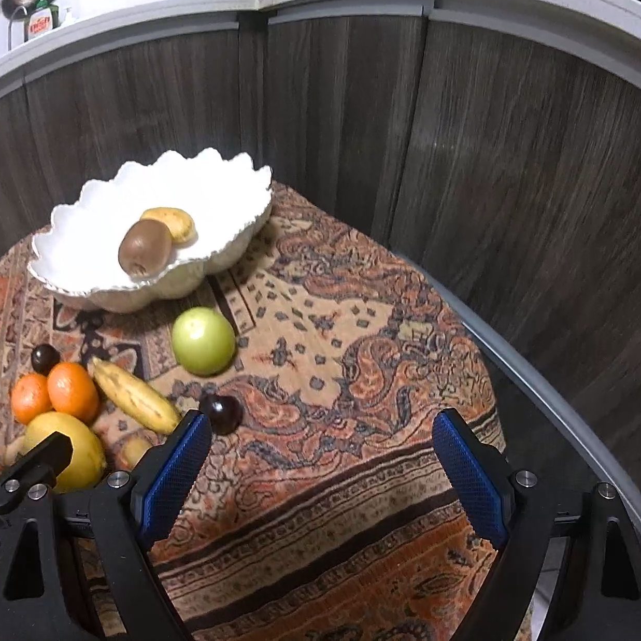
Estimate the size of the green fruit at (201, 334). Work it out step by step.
Actual size: about 4.9 cm
Endpoints: (193, 307), (213, 374)
Apparent size = sqrt((213 - 193)^2 + (374 - 307)^2) = 70 px
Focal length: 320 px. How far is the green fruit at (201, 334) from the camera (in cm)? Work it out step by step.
Distance = focal length * actual size / apparent size = 320 * 4.9 / 70 = 22.4 cm
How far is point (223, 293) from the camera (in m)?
0.286
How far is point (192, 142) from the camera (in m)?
0.509
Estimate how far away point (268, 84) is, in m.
0.472
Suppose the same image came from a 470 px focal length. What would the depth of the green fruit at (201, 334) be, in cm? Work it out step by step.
Distance = focal length * actual size / apparent size = 470 * 4.9 / 70 = 32.9 cm
